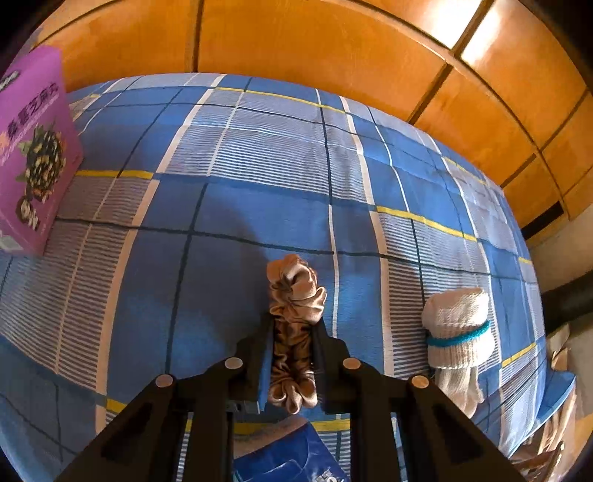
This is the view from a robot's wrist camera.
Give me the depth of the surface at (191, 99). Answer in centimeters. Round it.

about 19 centimeters

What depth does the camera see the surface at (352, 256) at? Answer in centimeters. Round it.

about 15 centimeters

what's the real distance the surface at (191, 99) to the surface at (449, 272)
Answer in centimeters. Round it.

about 32 centimeters

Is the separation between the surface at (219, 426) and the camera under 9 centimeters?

yes

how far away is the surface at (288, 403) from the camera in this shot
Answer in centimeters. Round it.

about 9 centimeters

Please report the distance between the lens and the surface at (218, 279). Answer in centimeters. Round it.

about 12 centimeters

